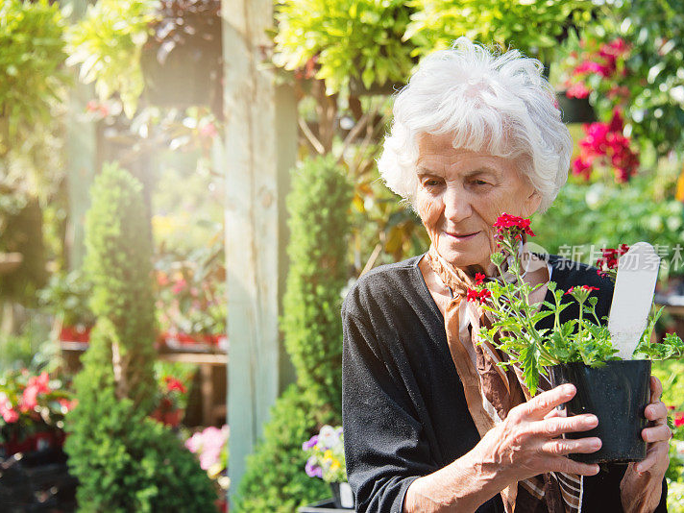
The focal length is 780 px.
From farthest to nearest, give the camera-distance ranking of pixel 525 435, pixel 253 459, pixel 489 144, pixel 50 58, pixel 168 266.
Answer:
1. pixel 168 266
2. pixel 50 58
3. pixel 253 459
4. pixel 489 144
5. pixel 525 435

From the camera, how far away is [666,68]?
9.53ft

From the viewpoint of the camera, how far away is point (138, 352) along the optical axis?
308 cm

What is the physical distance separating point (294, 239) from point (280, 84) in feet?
1.68

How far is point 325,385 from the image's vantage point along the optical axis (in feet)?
8.10

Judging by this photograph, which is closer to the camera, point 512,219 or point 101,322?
point 512,219

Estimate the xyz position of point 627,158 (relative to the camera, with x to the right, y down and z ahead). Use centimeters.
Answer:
(132, -46, 360)

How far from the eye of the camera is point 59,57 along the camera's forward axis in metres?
2.97

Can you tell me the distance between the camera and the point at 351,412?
4.09 ft

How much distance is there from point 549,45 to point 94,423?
2.06 meters

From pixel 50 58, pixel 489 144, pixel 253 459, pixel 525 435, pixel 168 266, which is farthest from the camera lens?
pixel 168 266

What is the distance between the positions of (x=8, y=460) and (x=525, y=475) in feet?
9.25

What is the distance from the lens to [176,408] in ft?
13.1

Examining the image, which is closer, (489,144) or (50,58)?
(489,144)

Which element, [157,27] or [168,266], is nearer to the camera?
[157,27]

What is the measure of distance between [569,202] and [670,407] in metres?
4.63

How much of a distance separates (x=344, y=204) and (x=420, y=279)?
121 cm

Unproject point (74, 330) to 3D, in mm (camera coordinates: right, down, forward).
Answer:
(-1612, 449, 4723)

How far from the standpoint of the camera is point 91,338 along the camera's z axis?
10.0 feet

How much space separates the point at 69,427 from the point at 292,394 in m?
0.97

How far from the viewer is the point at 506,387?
116cm

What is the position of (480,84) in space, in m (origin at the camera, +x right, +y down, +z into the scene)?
(0.21, -0.26, 1.19)

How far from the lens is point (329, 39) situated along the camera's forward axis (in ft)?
7.33
